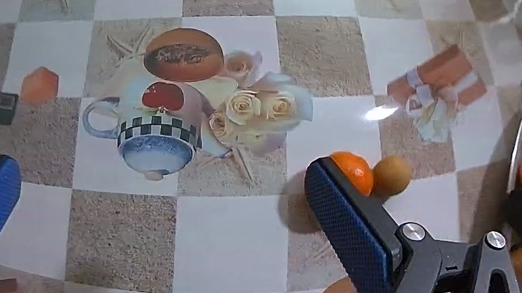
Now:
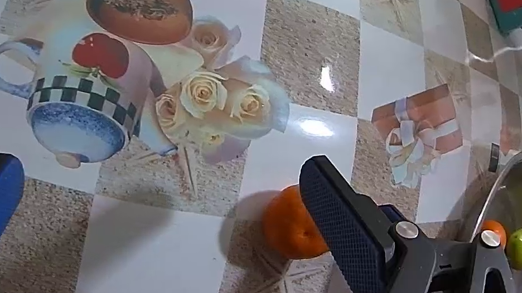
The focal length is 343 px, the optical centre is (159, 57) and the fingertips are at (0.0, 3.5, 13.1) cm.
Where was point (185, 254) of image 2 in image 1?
[254, 230]
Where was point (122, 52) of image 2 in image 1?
[177, 91]
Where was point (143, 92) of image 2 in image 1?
[198, 115]
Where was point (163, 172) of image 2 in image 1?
[224, 170]
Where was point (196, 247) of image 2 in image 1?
[261, 222]
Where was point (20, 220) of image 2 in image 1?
[125, 227]
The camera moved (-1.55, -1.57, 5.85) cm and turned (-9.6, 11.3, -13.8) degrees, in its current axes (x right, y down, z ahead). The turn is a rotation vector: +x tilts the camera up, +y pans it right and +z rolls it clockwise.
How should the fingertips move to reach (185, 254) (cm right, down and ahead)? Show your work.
In image 1: (254, 230)
Lens distortion: noticeable, but triangulation still works here
Without the rotation = (254, 230) rotated by (9.6, -11.3, 13.8) degrees = (148, 168)
Parallax in y = 168 - 254 = -86 px
Pixels from centre = 168 - 57 = 111 px
Depth = (focal length * move down - pixels from centre * move ahead) / parallax = (343 * (-1.57) - 111 * 5.85) / (-86) = (-538.51 - 649.35) / (-86) = -1187.86 / (-86) = 13.8 cm
Right of the camera ≈ 1.2 cm
Down from the camera ≈ 9.1 cm
From the fingertips = (right, down, depth) - fingertips = (1.2, 9.1, 13.8) - (0.0, 3.5, 13.1) = (1.2, 5.6, 0.7) cm
If I closed now, would that point be between the fingertips? no
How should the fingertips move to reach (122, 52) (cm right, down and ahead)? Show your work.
In image 1: (177, 91)
Lens distortion: small
Without the rotation = (177, 91) rotated by (9.6, -11.3, 13.8) degrees = (108, 29)
Parallax in y = 29 - 52 = -23 px
Pixels from centre = 29 - 57 = -28 px
Depth = (focal length * move down - pixels from centre * move ahead) / parallax = (343 * (-1.57) - (-28) * 5.85) / (-23) = (-538.51 - (-163.8)) / (-23) = -374.71 / (-23) = 16.3 cm
Right of the camera = (x - centre x) * depth / focal length = (122 - 159) * 16.3 / 343 = -1.8 cm
Down from the camera = (y - centre y) * depth / focal length = (52 - 57) * 16.3 / 343 = -0.2 cm
From the fingertips = (right, down, depth) - fingertips = (-1.8, -0.2, 16.3) - (0.0, 3.5, 13.1) = (-1.8, -3.7, 3.2) cm
If I closed now, would that point be between the fingertips? no
